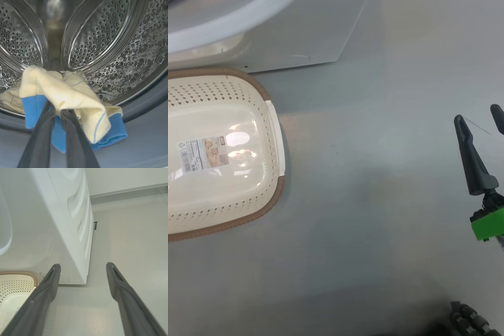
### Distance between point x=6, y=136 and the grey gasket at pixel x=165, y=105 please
20.5 cm

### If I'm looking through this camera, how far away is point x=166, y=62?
18.0 cm

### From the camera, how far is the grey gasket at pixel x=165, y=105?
15.6 cm

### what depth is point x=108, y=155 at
15.2 cm

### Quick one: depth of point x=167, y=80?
16.9 cm

